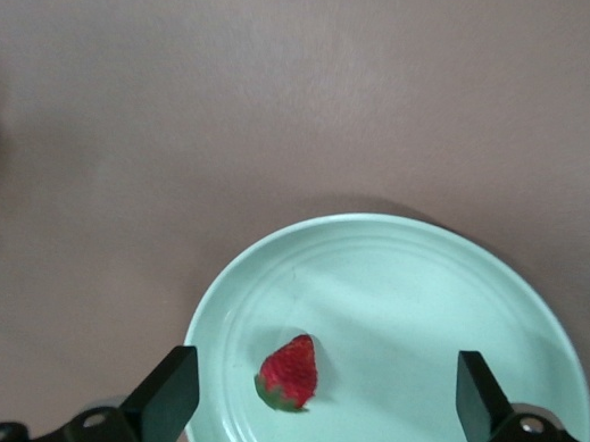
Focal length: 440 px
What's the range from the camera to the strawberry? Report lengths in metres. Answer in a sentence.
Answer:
The distance from the camera to the strawberry is 0.225 m.
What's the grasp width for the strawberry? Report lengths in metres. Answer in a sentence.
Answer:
The strawberry is approximately 0.032 m in width.
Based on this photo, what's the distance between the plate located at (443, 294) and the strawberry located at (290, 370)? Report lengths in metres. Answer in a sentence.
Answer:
A straight line from the plate to the strawberry would be 0.087 m long.
